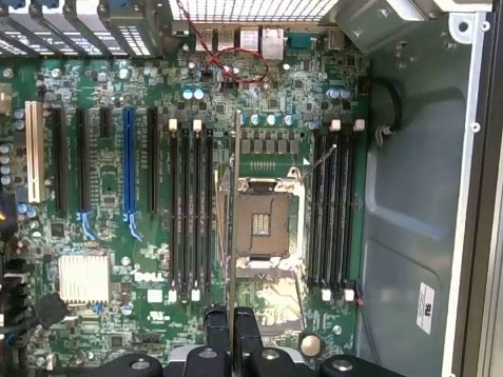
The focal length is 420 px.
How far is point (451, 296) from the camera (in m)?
0.223
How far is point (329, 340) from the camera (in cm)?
38.3
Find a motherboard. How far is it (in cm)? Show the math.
Pixel: (175, 187)
Edges: (15, 207), (362, 195)
Apparent size = sqrt((362 - 15)**2 + (207 - 195)**2) = 347 px
Physical size ~ 30.6 cm
Distance = focal length * physical size / apparent size = 420 * 30.6 / 347 = 37.0 cm
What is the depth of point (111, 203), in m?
0.369
